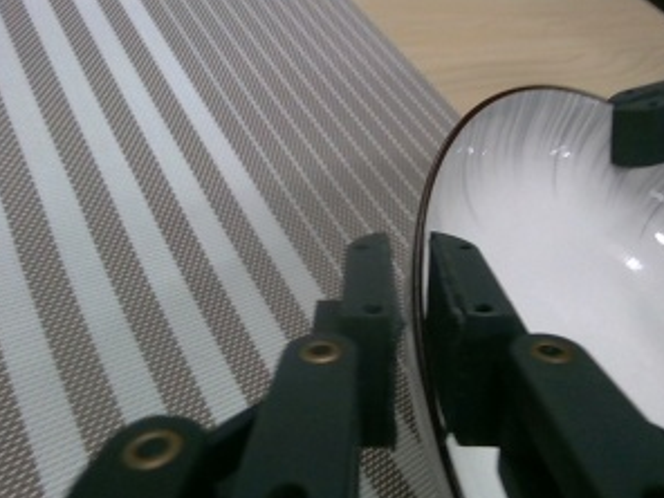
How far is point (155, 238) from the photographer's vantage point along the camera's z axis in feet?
0.616

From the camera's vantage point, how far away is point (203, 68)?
25.7 centimetres

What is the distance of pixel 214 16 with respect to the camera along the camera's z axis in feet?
0.950

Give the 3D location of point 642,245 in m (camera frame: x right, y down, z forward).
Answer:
(0.123, -0.001, 0.184)

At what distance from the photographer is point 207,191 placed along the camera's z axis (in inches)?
8.20

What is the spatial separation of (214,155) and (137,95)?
4.9 cm

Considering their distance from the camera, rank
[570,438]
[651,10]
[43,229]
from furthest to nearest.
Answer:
[651,10], [43,229], [570,438]

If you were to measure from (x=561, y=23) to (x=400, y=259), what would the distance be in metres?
0.386

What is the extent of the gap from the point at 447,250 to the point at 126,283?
0.123m

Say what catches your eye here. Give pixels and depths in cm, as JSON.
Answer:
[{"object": "plate", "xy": [606, 270], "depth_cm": 18.2}]

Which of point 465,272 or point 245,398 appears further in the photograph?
point 245,398

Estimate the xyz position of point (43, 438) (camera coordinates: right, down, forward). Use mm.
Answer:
(-80, 53, 140)

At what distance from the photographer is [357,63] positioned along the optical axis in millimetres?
303

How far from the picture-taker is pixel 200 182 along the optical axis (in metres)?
0.210

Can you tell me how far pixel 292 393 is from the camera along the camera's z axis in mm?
62

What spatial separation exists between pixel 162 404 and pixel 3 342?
5.1cm

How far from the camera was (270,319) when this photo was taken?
18.0 cm

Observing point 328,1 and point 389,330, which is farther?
point 328,1
